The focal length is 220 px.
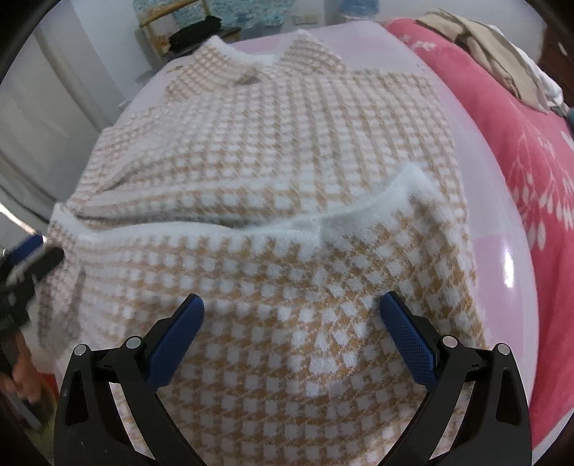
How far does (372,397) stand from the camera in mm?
87

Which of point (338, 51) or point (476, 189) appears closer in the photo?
point (476, 189)

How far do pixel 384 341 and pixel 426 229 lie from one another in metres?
0.059

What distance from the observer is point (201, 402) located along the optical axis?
0.086 m

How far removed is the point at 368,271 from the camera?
3.96 inches

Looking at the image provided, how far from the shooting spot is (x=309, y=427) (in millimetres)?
82

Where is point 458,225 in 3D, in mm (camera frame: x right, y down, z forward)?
(84, -6, 90)

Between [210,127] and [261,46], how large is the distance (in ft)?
1.102

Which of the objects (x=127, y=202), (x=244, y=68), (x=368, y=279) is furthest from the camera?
(x=244, y=68)

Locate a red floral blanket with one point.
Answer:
[531, 151]

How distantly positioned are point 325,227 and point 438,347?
0.233 feet

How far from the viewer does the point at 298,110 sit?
6.06 inches

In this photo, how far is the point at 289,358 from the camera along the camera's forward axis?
0.319ft

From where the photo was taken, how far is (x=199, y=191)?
0.375ft

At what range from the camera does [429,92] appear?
143mm

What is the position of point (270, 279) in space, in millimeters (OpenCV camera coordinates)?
(-10, 21, 106)

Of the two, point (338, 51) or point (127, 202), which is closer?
point (127, 202)

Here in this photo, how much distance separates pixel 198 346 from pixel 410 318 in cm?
10.3
